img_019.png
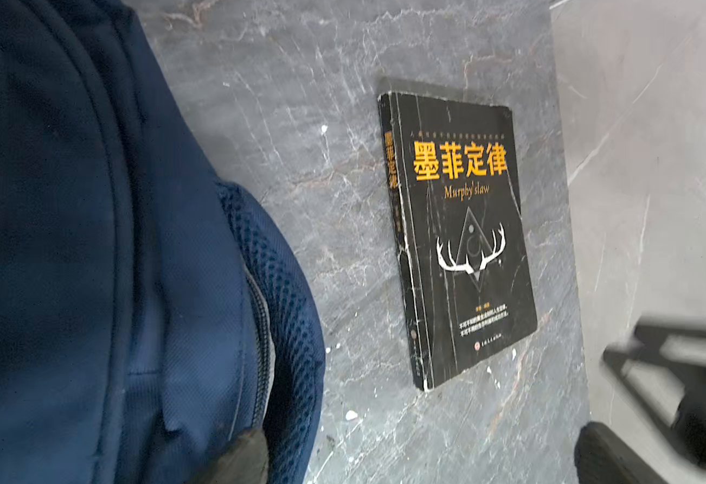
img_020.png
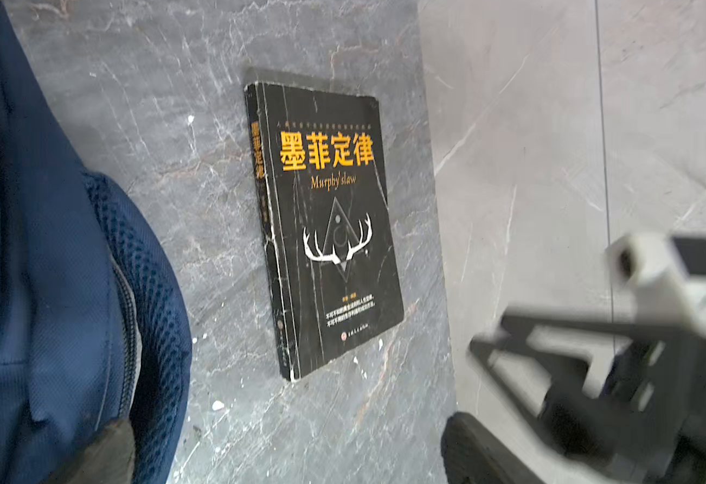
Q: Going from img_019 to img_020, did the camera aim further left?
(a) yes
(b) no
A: b
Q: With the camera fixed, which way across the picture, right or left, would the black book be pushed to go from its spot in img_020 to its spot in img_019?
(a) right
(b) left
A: a
